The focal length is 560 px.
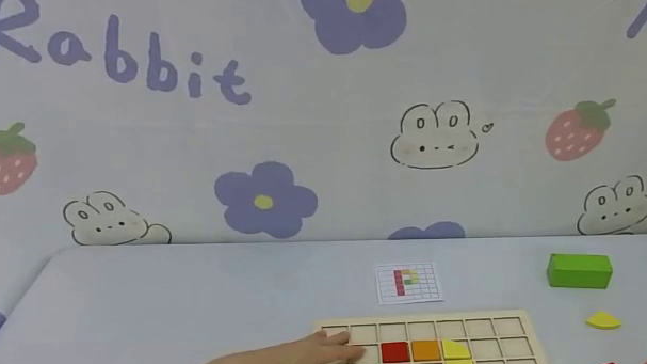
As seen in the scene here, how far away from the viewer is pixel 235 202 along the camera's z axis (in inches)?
26.72

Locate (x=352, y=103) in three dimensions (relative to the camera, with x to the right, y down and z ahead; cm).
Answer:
(3.2, -8.9, 59.0)

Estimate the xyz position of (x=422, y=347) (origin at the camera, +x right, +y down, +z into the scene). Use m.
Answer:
(0.095, 0.176, 0.513)

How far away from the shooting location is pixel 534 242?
25.84 inches

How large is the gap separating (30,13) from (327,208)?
357mm

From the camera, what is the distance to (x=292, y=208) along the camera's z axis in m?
0.675

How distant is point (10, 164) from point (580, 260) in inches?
24.49

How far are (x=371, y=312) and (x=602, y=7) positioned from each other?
400 mm

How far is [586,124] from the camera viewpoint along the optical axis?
23.54 inches

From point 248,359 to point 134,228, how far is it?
360 millimetres

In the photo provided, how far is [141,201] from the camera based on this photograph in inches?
27.34

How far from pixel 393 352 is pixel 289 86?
1.018ft

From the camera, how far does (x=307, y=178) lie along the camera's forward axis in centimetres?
64.6

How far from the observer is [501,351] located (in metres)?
0.501

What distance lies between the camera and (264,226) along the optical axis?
2.270 feet

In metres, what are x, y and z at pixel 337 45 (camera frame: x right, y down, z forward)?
(0.015, -0.142, 0.552)

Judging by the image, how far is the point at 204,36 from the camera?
0.568 metres
